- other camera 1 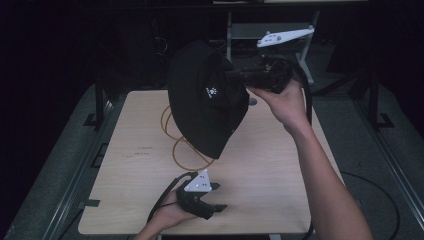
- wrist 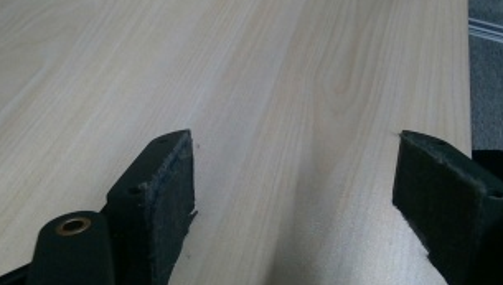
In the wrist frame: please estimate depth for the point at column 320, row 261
About 144 millimetres.
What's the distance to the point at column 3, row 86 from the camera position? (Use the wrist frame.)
186 millimetres, roughly.
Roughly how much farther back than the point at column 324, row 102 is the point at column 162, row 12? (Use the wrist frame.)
Something like 33 millimetres.
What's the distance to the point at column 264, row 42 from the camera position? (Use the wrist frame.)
Roughly 209 millimetres.
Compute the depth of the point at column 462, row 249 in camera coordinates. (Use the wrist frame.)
That's 72 millimetres.
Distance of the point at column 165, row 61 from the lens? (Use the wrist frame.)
Estimated at 198 millimetres.
